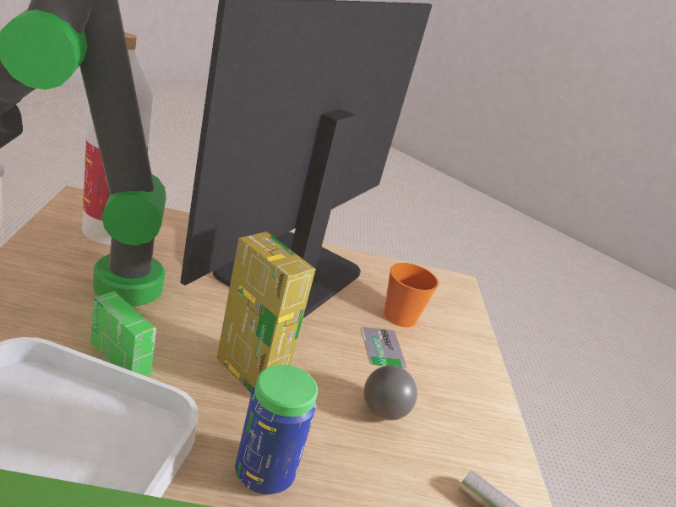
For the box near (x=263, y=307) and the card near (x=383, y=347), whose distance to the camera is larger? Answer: the card
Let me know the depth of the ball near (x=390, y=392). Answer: 729mm
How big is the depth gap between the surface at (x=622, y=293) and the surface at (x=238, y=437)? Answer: 2497mm
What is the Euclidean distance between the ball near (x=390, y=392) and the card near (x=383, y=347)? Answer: 167mm
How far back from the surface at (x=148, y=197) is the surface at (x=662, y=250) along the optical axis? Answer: 2608mm
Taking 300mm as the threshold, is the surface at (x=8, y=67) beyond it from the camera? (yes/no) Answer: yes
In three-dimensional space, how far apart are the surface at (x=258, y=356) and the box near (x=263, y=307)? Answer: 65mm
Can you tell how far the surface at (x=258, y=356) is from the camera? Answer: 722mm
